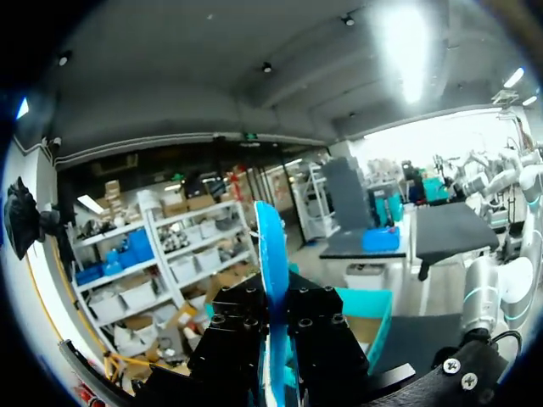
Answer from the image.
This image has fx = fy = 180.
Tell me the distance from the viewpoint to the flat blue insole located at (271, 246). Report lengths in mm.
94

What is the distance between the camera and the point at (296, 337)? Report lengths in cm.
6.0

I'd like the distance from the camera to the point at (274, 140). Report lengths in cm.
400.2

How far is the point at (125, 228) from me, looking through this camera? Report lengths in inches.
50.4

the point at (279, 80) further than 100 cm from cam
Yes

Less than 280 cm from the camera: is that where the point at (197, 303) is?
Yes

